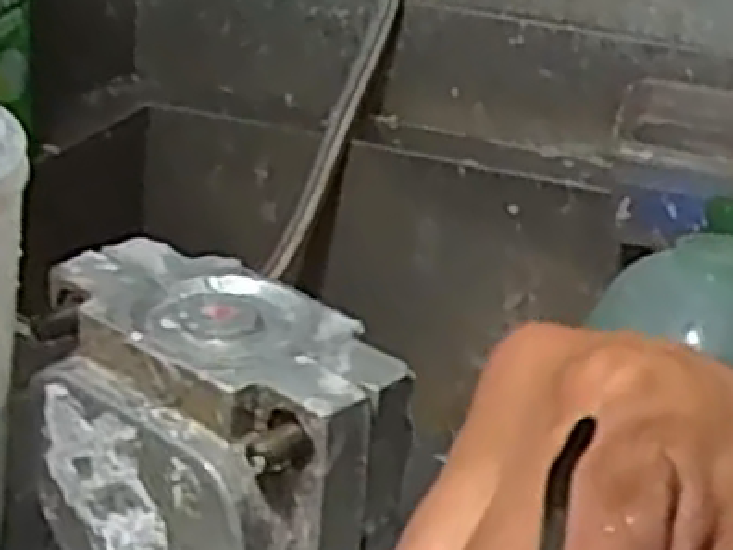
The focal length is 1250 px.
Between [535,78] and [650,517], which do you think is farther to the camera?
[535,78]

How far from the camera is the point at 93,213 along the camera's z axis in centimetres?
85.3

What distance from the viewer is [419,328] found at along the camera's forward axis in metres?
0.945

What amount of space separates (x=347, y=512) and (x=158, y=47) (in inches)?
28.20

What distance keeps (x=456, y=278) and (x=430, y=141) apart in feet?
0.378

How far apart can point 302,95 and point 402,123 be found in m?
0.092

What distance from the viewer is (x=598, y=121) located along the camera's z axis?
0.949m

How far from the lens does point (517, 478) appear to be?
198 millimetres

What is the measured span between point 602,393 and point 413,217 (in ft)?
2.406

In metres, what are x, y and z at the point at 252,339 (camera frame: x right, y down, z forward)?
(-0.035, 0.020, 0.384)

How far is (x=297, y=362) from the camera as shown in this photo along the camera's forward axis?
367 mm

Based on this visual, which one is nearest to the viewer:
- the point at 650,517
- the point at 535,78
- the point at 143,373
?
the point at 650,517

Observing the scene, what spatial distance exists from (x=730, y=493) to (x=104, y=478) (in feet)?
0.797

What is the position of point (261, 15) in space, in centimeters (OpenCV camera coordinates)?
(-8.2, -20.4, 98.5)

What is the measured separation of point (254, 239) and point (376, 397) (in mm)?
611

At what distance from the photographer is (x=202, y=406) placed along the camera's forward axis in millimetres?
362

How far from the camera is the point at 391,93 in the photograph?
3.216ft

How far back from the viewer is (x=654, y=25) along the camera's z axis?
37.61 inches

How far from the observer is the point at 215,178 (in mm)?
936

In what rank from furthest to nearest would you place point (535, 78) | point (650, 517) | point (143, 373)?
point (535, 78)
point (143, 373)
point (650, 517)

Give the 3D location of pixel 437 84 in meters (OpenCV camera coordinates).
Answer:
(0.056, -0.149, 0.977)

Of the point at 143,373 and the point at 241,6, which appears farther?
the point at 241,6
